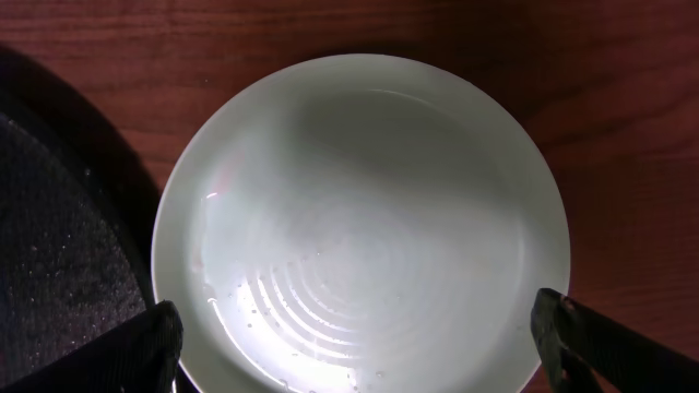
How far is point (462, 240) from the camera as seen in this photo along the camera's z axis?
18.6cm

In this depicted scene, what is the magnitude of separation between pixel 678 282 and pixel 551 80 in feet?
0.440

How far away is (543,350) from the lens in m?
0.091

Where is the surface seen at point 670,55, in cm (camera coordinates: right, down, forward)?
(17.9, -7.7, 19.4)

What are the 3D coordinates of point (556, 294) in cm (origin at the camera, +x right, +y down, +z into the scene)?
(5.3, 2.5, 8.8)

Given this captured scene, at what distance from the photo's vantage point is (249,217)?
0.179 m

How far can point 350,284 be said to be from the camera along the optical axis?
0.185 meters

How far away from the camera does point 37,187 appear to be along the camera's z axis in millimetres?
179

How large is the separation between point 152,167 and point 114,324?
8.4 cm

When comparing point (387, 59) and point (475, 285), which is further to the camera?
point (475, 285)

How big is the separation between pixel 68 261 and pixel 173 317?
0.132 m

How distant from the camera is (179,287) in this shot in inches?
6.64

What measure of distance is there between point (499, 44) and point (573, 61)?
0.043m

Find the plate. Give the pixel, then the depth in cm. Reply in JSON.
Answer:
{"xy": [360, 219], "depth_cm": 18.4}

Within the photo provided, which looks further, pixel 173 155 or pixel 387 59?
pixel 173 155

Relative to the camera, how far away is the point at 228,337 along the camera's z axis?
0.180 metres

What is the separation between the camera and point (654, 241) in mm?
196
